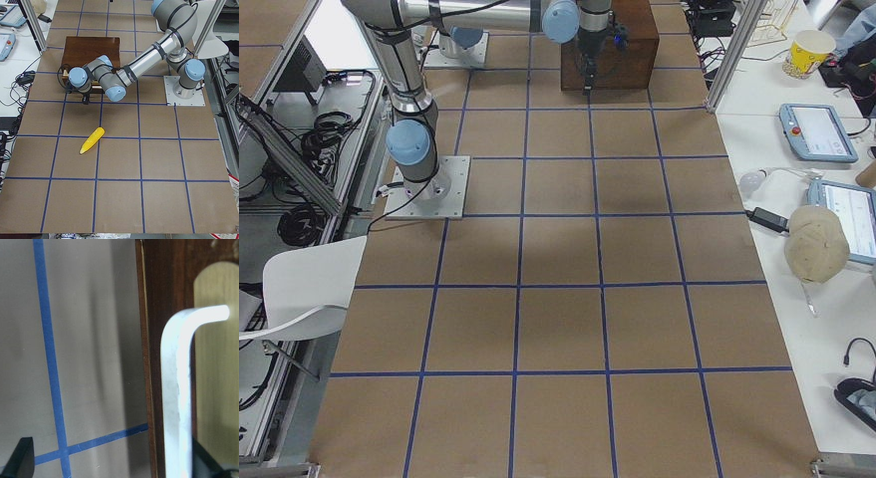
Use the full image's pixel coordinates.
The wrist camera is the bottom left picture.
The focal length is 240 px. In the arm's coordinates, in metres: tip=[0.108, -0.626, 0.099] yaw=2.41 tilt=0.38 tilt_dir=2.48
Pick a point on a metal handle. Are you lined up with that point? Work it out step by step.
Metal handle: pixel (176, 386)
Where the gripper would land: (62, 402)
Gap right in the image ~ 0.023 m
Gap up in the image ~ 0.043 m
Image right, in the arm's axes = (cos(yaw), sin(yaw)) = (cos(2.41), sin(2.41)) = (-0.744, 0.668)
Image up, in the arm's axes = (-sin(yaw), cos(yaw)) = (-0.668, -0.744)
Move = gap right * image right + gap up * image up = 0.023 * (-0.744, 0.668) + 0.043 * (-0.668, -0.744) = (-0.046, -0.017) m
Target = tip + move = (0.108, -0.626) + (-0.046, -0.017) = (0.062, -0.643) m
Length of the move = sqrt((-0.046)**2 + (-0.017)**2) = 0.049 m
Lined up (within 0.02 m)? 0.049 >= 0.02, so no
